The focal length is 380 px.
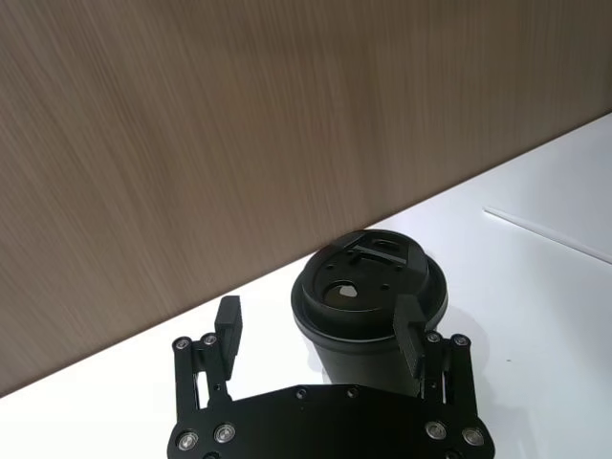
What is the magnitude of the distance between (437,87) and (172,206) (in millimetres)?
313

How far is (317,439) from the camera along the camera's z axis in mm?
95

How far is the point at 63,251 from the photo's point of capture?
0.314m

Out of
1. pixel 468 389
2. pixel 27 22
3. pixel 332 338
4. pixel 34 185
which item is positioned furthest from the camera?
pixel 34 185

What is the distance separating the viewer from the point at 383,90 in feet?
1.285

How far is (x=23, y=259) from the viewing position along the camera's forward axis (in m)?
0.303

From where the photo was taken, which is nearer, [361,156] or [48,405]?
[48,405]

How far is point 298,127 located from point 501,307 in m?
0.243

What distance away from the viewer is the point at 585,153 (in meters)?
0.503

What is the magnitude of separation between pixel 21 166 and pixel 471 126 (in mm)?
467

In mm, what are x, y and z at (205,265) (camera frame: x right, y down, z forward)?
(-101, 31, 378)

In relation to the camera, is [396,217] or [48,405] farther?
[396,217]

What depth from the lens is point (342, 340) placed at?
0.577ft

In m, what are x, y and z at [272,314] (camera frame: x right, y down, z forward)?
(-0.033, 0.077, 0.365)

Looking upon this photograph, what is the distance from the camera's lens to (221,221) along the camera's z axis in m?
0.367

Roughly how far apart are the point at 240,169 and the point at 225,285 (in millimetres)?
124

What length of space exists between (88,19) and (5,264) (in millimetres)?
199

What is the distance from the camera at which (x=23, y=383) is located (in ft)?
1.132

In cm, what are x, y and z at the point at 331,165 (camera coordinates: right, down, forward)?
(2.6, -7.2, 39.8)

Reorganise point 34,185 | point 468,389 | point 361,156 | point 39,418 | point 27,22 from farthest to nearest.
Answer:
1. point 361,156
2. point 39,418
3. point 34,185
4. point 27,22
5. point 468,389

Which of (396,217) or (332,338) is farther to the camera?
(396,217)

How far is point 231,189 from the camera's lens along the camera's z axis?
359 mm

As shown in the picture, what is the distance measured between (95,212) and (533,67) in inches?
20.97
